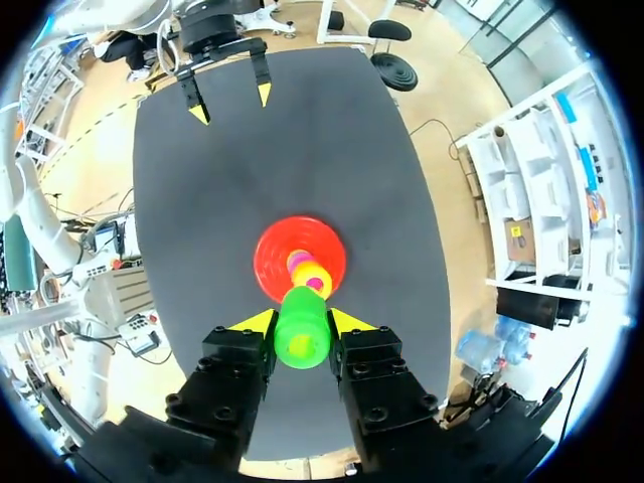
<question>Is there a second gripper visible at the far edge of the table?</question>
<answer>Yes, there is.</answer>
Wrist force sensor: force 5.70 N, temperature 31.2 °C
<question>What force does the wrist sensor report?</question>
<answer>The wrist sensor reports a force of 5.70 N.</answer>
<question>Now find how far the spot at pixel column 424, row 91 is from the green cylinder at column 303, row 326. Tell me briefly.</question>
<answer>Approximately 74.2 in.</answer>
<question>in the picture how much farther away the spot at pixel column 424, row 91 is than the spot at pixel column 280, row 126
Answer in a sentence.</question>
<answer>That's about 32.2 in.</answer>
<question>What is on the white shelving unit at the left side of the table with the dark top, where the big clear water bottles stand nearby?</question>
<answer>The white shelving unit near the big clear bottles is on the right side of the photo, not the left, and it holds white bins.</answer>
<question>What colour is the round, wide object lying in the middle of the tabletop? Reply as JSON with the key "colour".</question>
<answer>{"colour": "red"}</answer>
